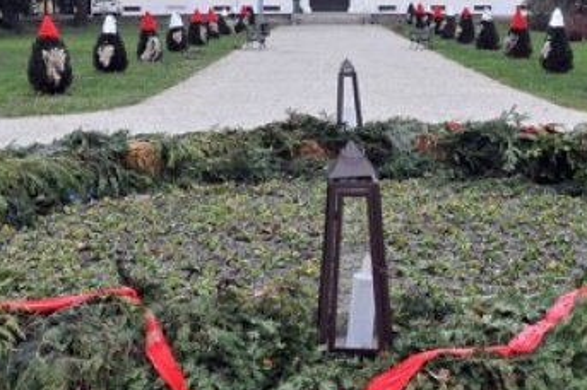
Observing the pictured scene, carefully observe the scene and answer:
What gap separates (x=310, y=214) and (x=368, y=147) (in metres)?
1.68

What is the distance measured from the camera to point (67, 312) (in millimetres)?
4121

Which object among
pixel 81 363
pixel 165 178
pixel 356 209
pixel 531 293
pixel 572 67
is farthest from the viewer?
pixel 572 67

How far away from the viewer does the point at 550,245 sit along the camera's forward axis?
6.38m

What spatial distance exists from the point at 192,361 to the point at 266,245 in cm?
271

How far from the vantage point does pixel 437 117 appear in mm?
13545

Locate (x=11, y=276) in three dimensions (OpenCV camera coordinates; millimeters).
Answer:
(-1200, 344, 4835)

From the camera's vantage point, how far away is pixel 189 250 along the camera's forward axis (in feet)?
20.9

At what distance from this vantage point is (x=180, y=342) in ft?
12.6

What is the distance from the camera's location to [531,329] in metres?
3.87

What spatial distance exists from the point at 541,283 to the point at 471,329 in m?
1.58

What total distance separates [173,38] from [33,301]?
2523 centimetres

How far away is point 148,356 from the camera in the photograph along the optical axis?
375 centimetres

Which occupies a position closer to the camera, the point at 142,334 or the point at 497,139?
the point at 142,334

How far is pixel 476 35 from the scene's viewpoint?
31.5m

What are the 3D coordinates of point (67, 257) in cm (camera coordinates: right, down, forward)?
(-123, 34, 619)

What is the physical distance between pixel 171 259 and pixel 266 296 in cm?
204

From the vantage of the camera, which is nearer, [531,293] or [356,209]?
[531,293]

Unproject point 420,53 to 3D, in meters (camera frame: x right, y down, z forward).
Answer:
(3.24, -3.61, 28.45)

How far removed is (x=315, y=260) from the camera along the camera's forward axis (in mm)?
6025

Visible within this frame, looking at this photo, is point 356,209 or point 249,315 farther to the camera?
point 356,209

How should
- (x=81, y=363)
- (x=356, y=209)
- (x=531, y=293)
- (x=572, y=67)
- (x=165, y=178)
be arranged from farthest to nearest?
(x=572, y=67), (x=165, y=178), (x=356, y=209), (x=531, y=293), (x=81, y=363)

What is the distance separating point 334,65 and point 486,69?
348cm
